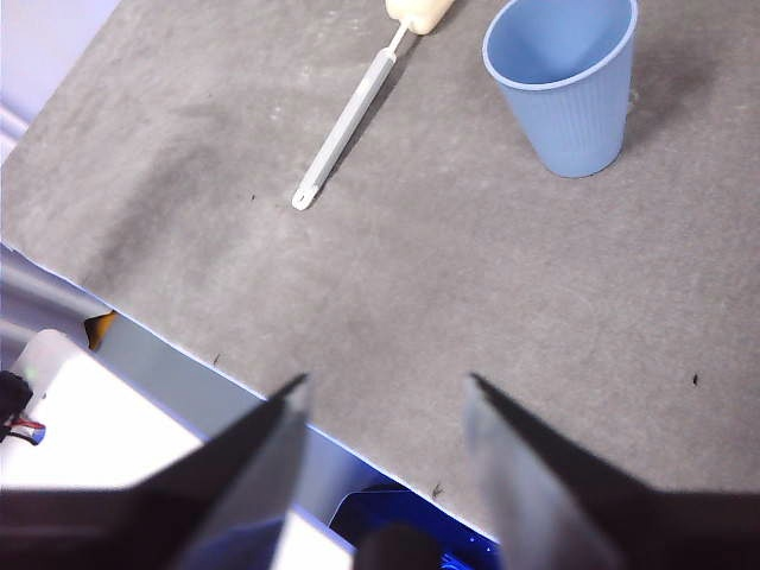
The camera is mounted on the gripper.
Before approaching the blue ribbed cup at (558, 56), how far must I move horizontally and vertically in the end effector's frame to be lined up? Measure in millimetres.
right by 106 millimetres, then up by 83 millimetres
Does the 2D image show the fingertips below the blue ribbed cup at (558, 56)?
yes
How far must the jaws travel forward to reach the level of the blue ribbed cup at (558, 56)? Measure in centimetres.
approx. 24.8 centimetres
